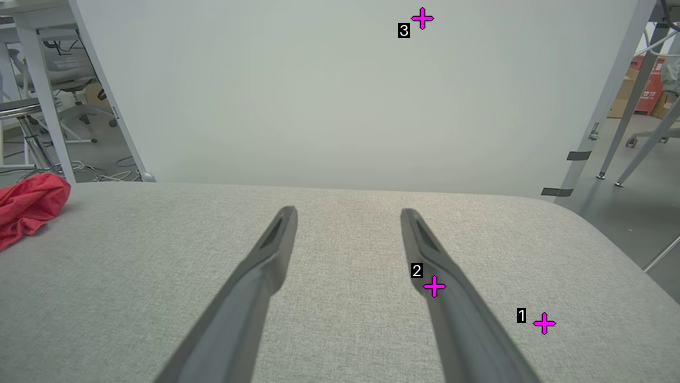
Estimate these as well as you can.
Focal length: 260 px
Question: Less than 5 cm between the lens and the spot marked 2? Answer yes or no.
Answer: No.

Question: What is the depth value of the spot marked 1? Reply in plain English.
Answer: The spot marked 1 is at a depth of 24.2 cm.

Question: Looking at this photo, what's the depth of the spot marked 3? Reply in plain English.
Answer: In this image, the depth of the spot marked 3 is roughly 48.8 cm.

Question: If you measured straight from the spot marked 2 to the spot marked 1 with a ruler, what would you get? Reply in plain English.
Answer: The distance of the spot marked 2 from the spot marked 1 is about 25.9 cm.

